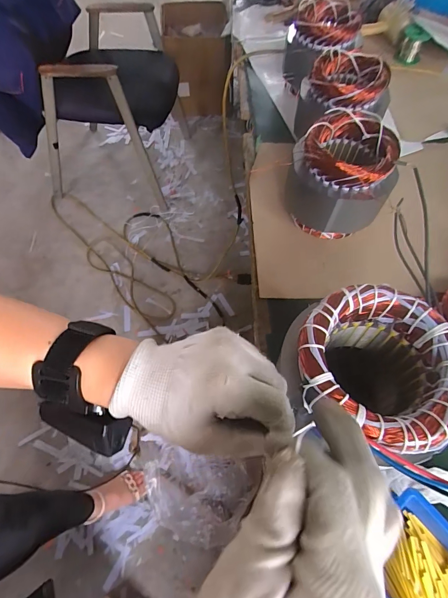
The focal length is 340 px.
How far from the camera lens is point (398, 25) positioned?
0.870m

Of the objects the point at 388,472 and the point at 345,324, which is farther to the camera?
the point at 388,472

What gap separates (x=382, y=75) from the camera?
1.868 ft

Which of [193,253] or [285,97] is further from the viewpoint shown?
[193,253]

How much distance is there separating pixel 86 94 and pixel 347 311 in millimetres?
1341

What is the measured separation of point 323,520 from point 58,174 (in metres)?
1.825

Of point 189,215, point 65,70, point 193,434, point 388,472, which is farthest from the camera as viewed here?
point 189,215

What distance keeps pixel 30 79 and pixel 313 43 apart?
1068mm

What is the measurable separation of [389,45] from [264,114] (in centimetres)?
46.9

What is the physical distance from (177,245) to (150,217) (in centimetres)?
22.6

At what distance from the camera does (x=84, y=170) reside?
1905mm

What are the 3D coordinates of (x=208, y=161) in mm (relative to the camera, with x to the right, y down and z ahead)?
(-82, -743, 1835)

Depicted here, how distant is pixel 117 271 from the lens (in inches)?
59.40

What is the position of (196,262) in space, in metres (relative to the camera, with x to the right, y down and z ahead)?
(-0.122, -0.165, 1.535)

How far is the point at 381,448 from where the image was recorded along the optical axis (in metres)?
0.244

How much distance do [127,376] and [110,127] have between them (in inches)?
81.98

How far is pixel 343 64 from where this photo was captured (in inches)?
24.41

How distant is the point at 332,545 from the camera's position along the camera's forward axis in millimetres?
128

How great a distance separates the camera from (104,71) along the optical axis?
1.148 meters

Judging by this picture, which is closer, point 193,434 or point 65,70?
point 193,434

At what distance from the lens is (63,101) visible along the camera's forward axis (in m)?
1.274

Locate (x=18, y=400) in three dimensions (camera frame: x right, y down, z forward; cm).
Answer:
(-69.3, 34.1, 115.7)

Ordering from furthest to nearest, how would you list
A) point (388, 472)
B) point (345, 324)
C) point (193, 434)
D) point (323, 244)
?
point (323, 244)
point (388, 472)
point (345, 324)
point (193, 434)
